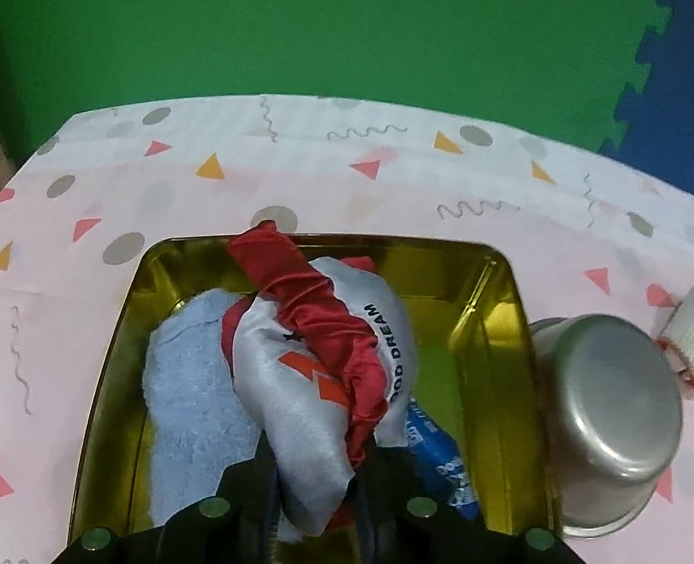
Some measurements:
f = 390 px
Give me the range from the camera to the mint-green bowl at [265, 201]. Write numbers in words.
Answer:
Not visible.
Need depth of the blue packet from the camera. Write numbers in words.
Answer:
Fourteen centimetres.
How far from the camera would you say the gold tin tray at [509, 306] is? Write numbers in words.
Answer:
Seventeen centimetres.
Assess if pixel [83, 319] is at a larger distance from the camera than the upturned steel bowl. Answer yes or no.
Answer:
Yes.
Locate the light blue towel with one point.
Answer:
[189, 396]
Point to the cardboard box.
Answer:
Cardboard box not found.
